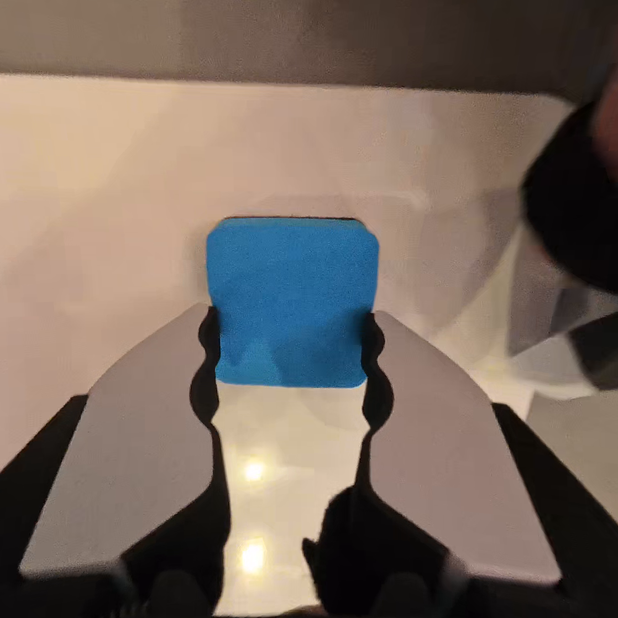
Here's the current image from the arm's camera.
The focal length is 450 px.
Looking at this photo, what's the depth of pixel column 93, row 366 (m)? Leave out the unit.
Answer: 0.164
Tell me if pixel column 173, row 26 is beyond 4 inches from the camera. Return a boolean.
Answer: true
